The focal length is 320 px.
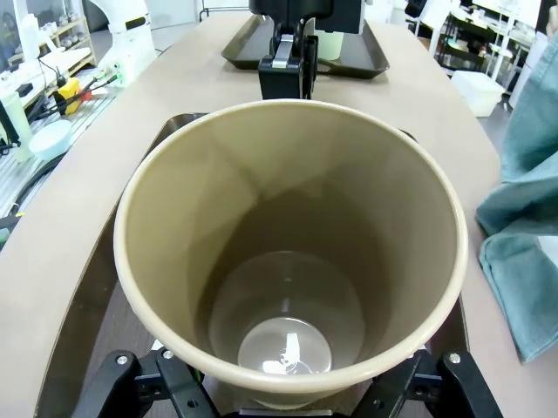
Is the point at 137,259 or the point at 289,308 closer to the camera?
the point at 137,259

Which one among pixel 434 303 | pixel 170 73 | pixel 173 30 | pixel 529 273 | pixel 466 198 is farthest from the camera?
pixel 173 30

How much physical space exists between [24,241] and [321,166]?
0.327 metres

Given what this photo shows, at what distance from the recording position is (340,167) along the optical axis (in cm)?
12.4

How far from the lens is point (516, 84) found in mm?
2166

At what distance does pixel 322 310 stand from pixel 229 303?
0.051 metres

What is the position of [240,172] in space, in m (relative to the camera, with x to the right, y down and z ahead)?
(-0.017, -0.017, 0.125)

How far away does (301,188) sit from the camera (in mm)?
136

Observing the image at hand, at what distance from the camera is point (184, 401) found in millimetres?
75

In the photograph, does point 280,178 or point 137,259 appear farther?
point 280,178

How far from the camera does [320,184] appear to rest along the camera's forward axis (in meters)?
0.132

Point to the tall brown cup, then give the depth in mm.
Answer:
(288, 253), 163 mm

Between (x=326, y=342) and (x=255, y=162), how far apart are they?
0.357 feet

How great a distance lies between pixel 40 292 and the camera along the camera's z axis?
0.225 metres

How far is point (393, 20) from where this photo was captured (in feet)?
10.921

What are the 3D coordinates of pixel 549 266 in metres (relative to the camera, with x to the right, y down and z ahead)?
(0.274, 0.052, 0.240)

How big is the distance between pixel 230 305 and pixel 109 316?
12.5cm

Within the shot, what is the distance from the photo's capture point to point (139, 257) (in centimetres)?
8.2
